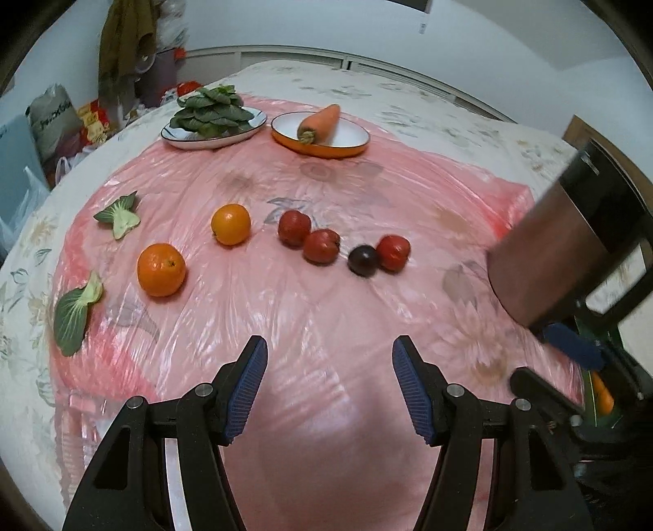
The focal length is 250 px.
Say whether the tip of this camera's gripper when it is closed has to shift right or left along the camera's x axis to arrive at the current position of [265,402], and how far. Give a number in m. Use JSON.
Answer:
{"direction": "left", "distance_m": 0.042}

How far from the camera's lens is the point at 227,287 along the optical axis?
0.648 feet

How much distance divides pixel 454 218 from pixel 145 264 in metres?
0.364

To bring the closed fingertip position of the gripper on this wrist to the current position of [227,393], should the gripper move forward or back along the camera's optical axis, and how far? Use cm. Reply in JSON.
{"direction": "back", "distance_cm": 5.7}

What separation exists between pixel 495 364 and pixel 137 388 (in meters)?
0.310

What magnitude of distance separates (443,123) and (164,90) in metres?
1.847

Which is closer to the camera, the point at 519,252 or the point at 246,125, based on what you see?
the point at 519,252

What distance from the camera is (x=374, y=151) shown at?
390 millimetres

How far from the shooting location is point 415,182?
346 mm

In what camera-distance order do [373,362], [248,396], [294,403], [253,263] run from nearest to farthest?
[248,396]
[294,403]
[373,362]
[253,263]

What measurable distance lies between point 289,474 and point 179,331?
5.17 inches

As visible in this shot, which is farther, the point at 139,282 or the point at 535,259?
the point at 535,259

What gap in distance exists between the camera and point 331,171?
1.052 ft

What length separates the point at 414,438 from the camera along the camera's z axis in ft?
0.468

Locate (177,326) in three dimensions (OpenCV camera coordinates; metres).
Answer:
(-0.119, 0.040, 0.170)

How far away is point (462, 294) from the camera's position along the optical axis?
0.236 m

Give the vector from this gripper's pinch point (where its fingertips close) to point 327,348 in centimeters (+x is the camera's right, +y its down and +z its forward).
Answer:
(0.0, 1.9, 5.0)

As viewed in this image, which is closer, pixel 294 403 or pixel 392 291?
pixel 294 403

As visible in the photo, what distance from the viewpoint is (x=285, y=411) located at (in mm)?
148

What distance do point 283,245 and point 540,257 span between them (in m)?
0.285

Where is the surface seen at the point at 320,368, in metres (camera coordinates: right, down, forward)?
(-0.005, 0.066, 0.170)

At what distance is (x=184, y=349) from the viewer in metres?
0.161

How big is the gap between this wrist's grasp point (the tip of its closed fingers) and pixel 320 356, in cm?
5.2

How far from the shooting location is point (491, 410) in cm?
6.2

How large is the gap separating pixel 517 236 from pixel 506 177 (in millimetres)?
425

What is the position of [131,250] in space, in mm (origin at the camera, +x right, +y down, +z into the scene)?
(-191, -24, 187)

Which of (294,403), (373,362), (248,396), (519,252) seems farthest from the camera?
(519,252)
